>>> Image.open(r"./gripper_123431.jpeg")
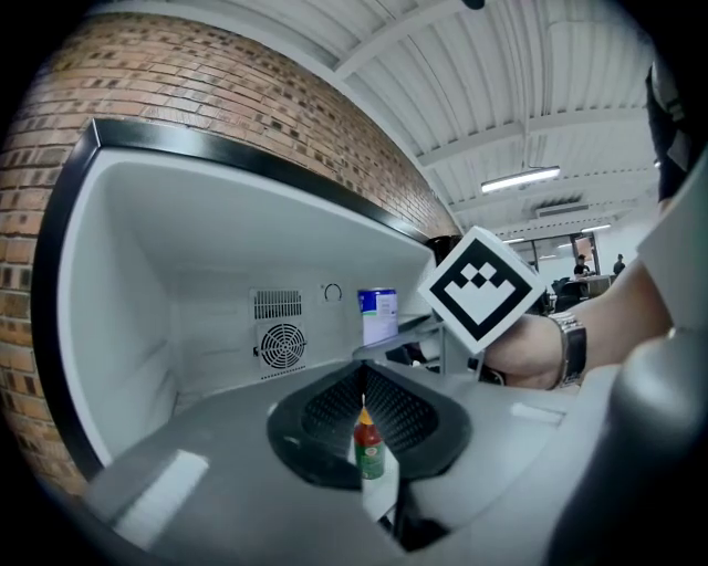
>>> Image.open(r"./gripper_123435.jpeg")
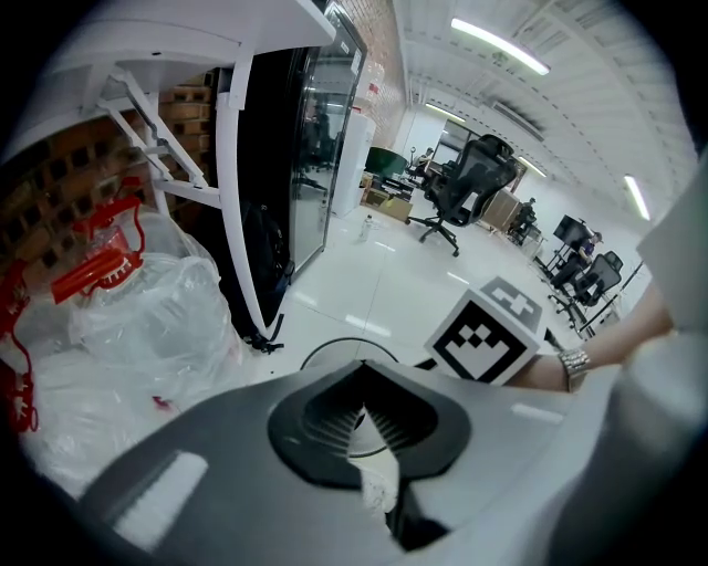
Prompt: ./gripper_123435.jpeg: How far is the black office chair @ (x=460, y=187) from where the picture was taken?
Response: 1145 mm

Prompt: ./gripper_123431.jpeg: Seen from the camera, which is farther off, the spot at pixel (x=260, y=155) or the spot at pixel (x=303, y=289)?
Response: the spot at pixel (x=303, y=289)

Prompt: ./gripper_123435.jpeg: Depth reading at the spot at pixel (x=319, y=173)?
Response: 582 mm

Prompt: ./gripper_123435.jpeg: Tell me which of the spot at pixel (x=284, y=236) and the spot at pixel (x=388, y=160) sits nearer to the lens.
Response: the spot at pixel (x=284, y=236)

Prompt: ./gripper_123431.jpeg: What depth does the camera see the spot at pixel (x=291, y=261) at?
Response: 240 mm

